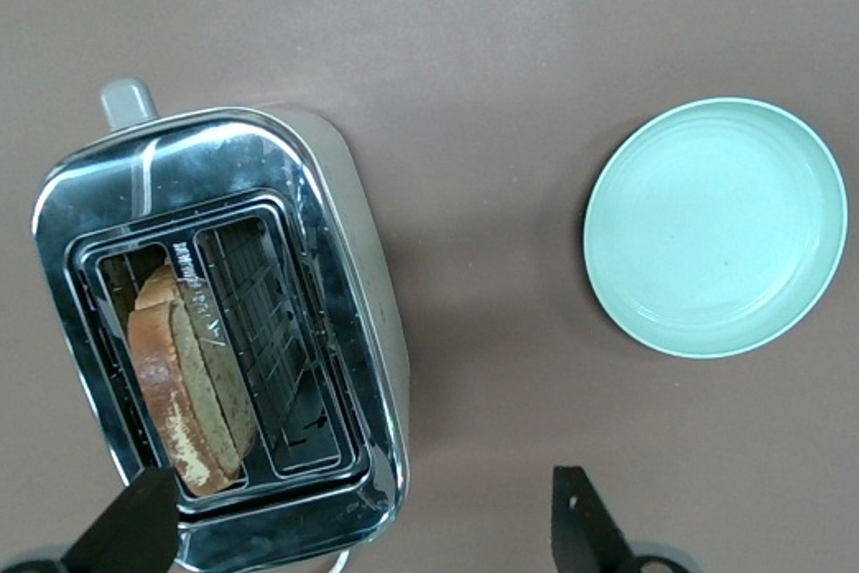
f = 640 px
whats the distance gripper tips -> the chrome two-slot toaster at (242, 200)
Tell me briefly.
Answer:
Estimated at 7.1in.
How far should I advance the hand so its fingertips are level with the pale green plate at (718, 216)? Tell me briefly.
Answer:
About 13.2in, forward only.
Which horizontal and vertical shift centers the end effector on the pale green plate at (718, 216)? Answer in a sentence.
Answer:
Shift it 9.9in right and 2.0in up.
